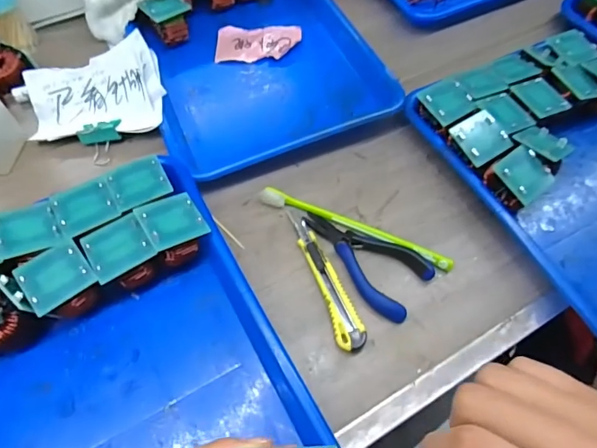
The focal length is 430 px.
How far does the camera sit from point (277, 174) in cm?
44.6

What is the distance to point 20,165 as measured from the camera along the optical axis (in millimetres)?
453

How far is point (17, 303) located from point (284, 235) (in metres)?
0.217

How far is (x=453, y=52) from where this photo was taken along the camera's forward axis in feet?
1.864

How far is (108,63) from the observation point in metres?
0.466

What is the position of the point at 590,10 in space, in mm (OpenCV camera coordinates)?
(394, -288, 574)

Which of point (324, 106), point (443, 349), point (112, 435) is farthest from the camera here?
point (324, 106)

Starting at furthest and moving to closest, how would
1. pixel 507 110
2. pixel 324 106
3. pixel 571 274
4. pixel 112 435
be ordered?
pixel 324 106 > pixel 507 110 > pixel 571 274 > pixel 112 435

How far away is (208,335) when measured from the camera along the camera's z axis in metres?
0.359

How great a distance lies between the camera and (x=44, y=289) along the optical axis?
12.94 inches

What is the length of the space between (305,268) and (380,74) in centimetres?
24.2

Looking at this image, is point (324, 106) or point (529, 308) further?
point (324, 106)

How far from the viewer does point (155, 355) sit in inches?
13.80

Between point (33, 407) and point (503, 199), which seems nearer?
point (33, 407)

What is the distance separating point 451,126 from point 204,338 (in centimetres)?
30.7

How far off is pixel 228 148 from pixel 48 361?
252 mm

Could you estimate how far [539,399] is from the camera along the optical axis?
16.4 cm

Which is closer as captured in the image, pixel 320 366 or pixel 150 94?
pixel 320 366

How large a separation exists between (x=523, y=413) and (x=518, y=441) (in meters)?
0.012

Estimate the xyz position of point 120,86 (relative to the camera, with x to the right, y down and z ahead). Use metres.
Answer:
(-0.187, -0.145, 0.458)

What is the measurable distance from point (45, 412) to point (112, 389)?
48mm

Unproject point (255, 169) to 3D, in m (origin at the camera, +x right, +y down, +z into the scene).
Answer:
(-0.044, -0.057, 0.450)

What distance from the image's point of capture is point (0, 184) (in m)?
0.442
